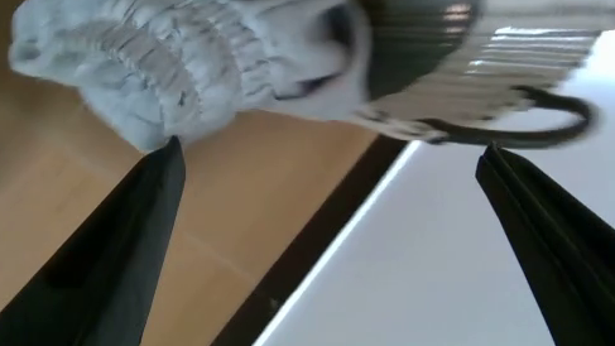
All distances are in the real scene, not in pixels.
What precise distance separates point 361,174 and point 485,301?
34.7 centimetres

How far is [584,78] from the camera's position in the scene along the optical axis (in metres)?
0.753

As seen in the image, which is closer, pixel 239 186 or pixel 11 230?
pixel 11 230

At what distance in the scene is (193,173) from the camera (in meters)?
0.680

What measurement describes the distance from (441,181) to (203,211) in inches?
17.54

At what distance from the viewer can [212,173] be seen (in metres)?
0.695

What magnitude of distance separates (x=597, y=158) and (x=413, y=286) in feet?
1.194

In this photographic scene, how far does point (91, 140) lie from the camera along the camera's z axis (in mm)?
577

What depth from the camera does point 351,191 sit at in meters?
0.862

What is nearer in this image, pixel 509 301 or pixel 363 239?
pixel 509 301

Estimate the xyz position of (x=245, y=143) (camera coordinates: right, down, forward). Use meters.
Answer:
(-0.106, -0.051, 0.708)

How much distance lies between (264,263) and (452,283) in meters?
0.358

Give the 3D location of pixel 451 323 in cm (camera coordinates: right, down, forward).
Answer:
(22.4, 23.5, 63.2)

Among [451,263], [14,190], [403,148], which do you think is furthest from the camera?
[403,148]

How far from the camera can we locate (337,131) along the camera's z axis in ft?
2.634

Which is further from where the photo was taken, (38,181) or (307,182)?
(307,182)

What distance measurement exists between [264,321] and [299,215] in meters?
0.224

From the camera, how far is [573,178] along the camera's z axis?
0.658 metres

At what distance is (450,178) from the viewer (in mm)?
778

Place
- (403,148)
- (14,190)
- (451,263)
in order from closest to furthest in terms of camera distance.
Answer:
(14,190)
(451,263)
(403,148)

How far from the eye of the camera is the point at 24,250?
57.7 cm

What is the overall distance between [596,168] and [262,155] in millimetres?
550

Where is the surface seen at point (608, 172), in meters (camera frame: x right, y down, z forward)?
(0.472, -0.001, 0.638)
